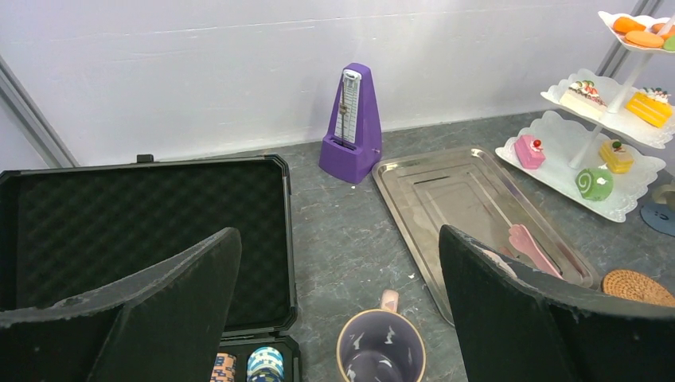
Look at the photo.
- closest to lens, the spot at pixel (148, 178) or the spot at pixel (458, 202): the spot at pixel (148, 178)
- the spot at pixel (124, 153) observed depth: 26.7 inches
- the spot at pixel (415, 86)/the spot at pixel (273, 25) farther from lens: the spot at pixel (415, 86)
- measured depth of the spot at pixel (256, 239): 16.7 inches
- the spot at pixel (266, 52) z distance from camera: 24.0 inches
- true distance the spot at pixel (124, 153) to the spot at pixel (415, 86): 24.1 inches
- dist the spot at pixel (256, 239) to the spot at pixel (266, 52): 14.2 inches
